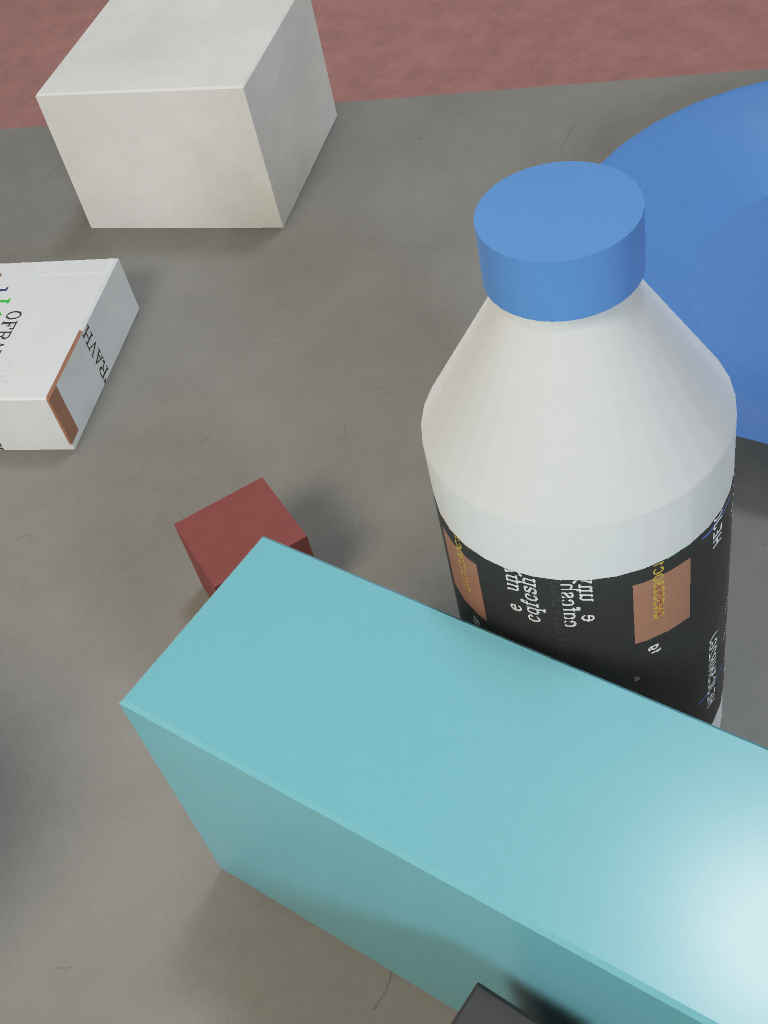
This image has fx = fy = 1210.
what is distance of the bottle at <586, 446> to the camera
(in cm)
about 22 cm
Estimate the camera's range to pixel <409, 861>. (in cm)
about 22 cm
Say the depth of pixel <527, 491>. (in cm)
about 23 cm
Kindly provide the distance between the bottle at <586, 446> and the box at <191, 112>. (in cm)
about 31 cm
Give an estimate of the distance between pixel <485, 853> and pixel <576, 689>. (in cm)
about 4 cm
